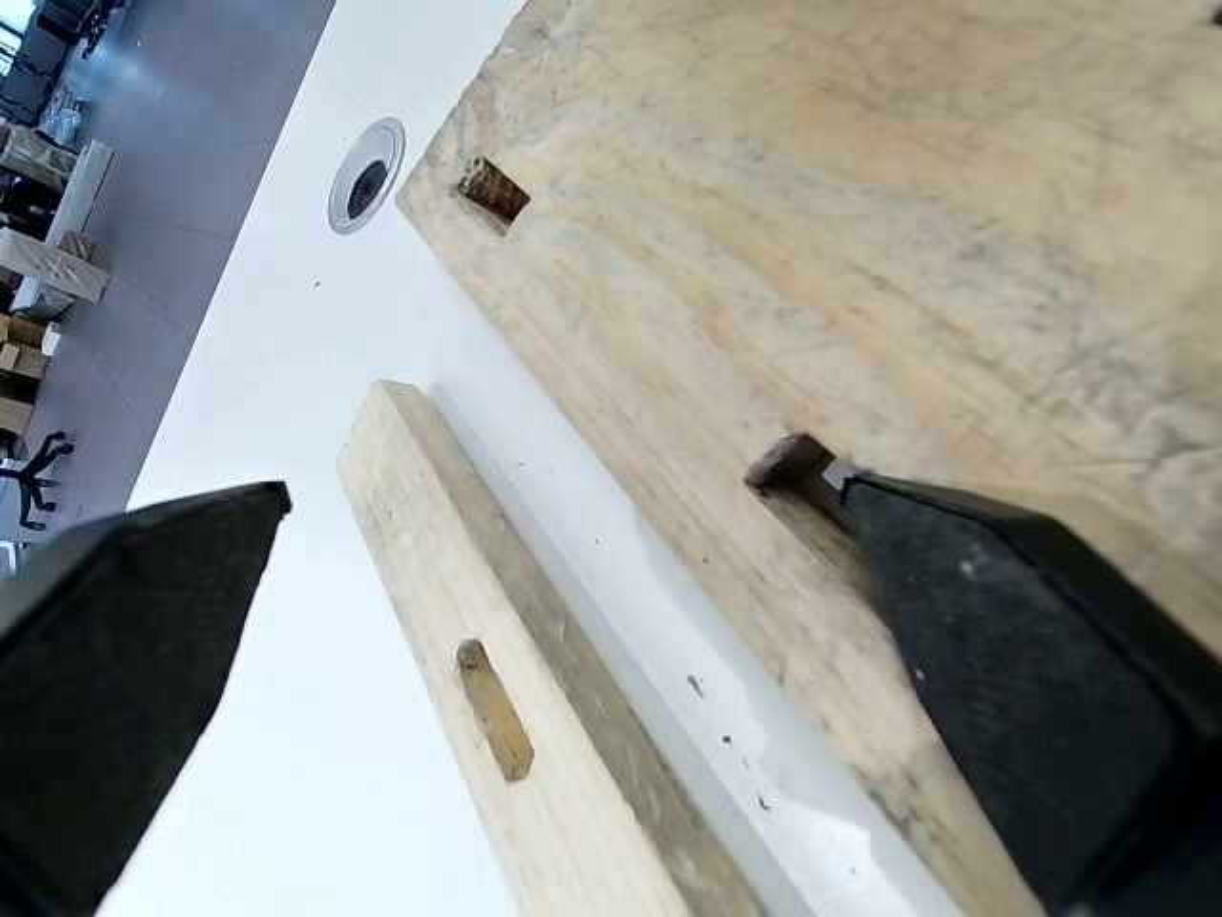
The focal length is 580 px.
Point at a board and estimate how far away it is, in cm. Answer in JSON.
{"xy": [596, 830], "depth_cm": 10.8}
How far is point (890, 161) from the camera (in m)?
0.104
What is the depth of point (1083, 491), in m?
0.080
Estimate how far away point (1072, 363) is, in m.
0.084
